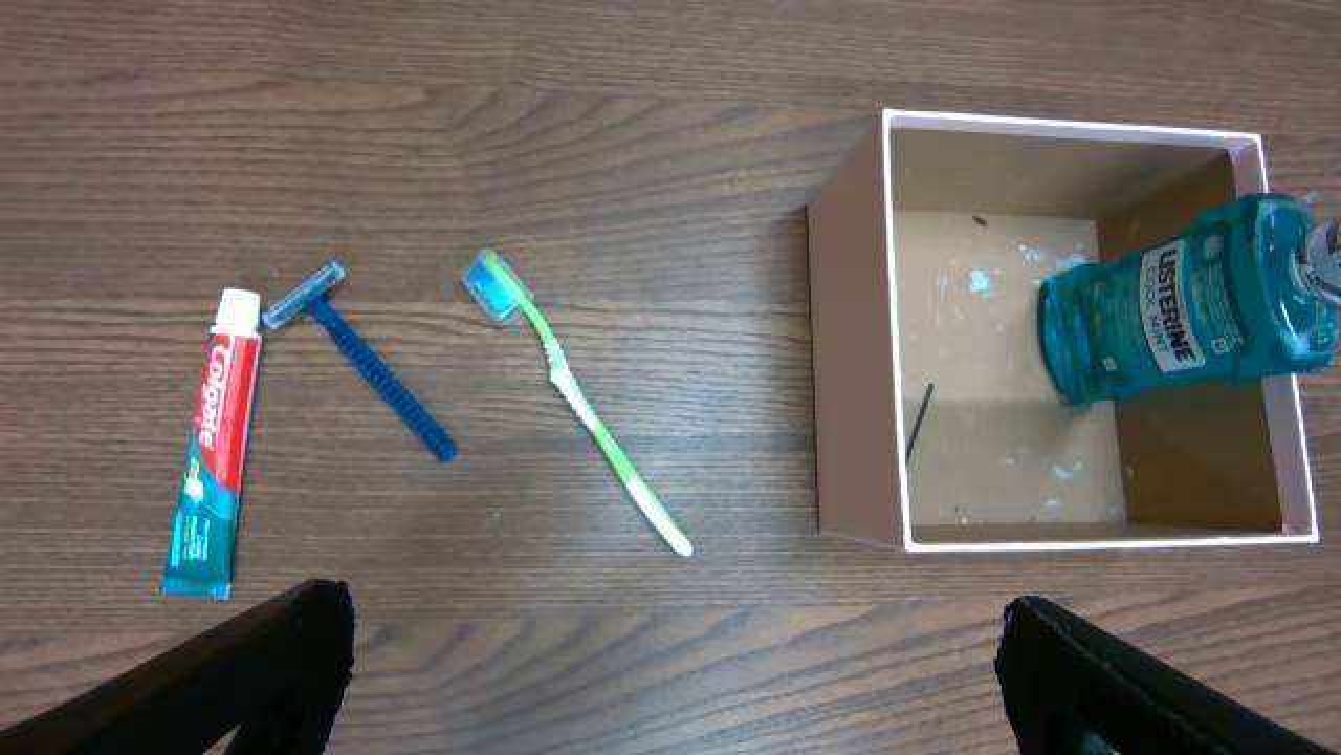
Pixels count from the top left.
(1) Compute the real length of the toothpaste tube @ [198, 573]. Measure in cm. No need to be exact. Tell me briefly.
Solution: It's 15 cm long.
(2) How far does the camera sit from the toothpaste tube @ [198, 573]? Measure in cm. No need to be exact. Tell me briefly.
Solution: Looks like 31 cm.
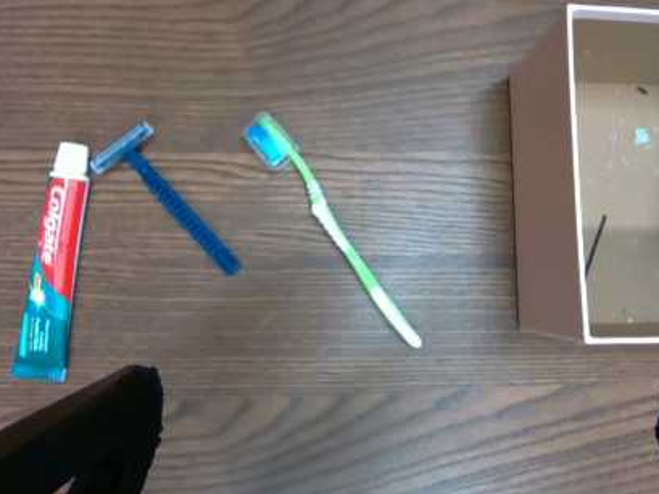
(3) How far does the camera sit from the blue razor @ [124, 148]? Measure in cm. No need to be exact. Tell me briefly.
Solution: Looks like 33 cm.
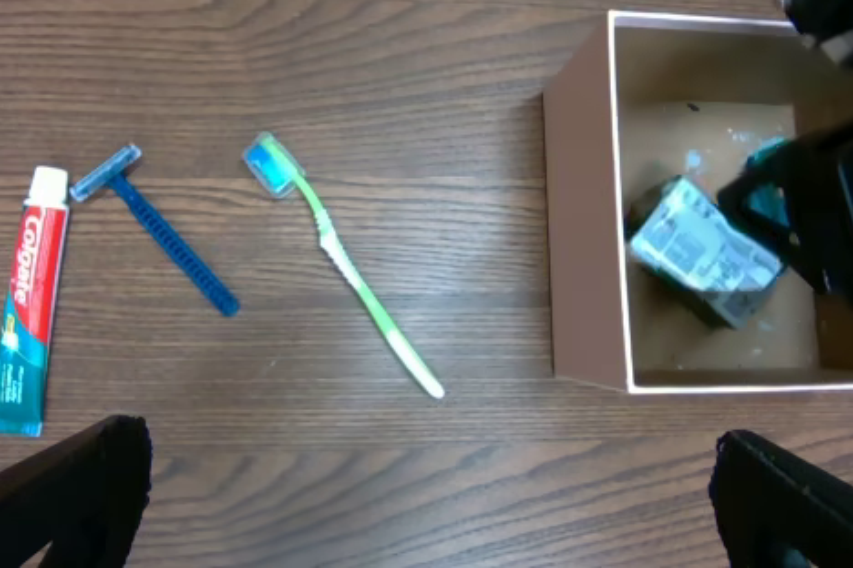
(4) How far does the camera sit from the blue razor @ [108, 173]? Measure in cm. No need to be exact. Tell me briefly.
Solution: Looks like 33 cm.
